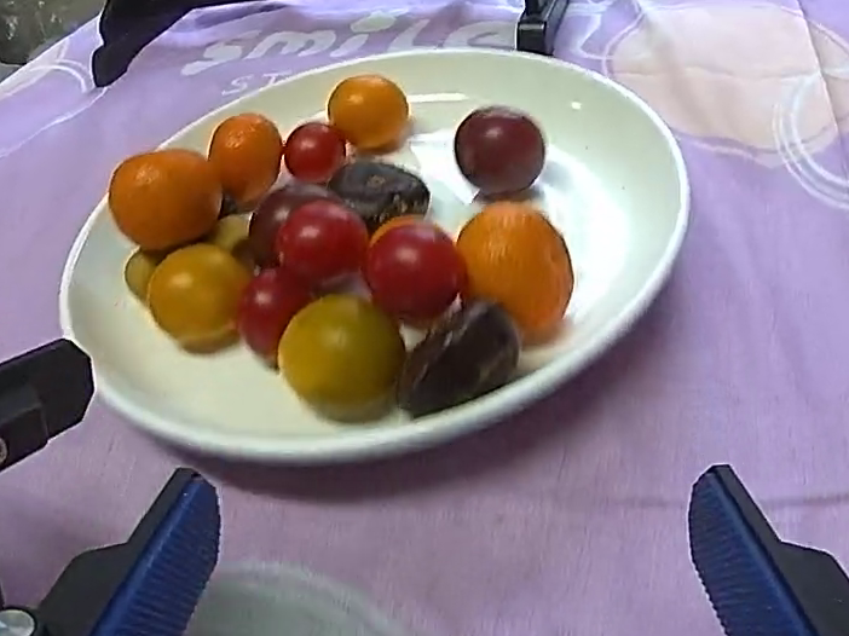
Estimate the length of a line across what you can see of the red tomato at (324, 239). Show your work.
Real span ≈ 2.8 cm
Opposite edges: (299, 277), (346, 207)
Span in pixels = √((346 - 299)² + (277 - 207)²) = 84 px
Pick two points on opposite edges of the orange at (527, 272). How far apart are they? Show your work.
Real span ≈ 4.2 cm
Opposite edges: (465, 227), (569, 302)
Span in pixels = √((569 - 465)² + (302 - 227)²) = 128 px
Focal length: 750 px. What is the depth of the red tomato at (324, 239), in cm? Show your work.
Distance = focal length · real span / span in pixels = 750 · 2.8 / 84 = 25.0 cm
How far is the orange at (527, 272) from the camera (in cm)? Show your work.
Distance = focal length · real span / span in pixels = 750 · 4.2 / 128 = 24.6 cm
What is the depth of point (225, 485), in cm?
23.4
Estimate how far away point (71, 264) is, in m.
0.286
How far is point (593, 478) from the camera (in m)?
0.220
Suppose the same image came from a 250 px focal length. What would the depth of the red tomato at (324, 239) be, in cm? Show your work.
Distance = focal length · real span / span in pixels = 250 · 2.8 / 84 = 8.3 cm
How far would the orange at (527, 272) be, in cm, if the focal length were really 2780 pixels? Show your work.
Distance = focal length · real span / span in pixels = 2780 · 4.2 / 128 = 91.2 cm
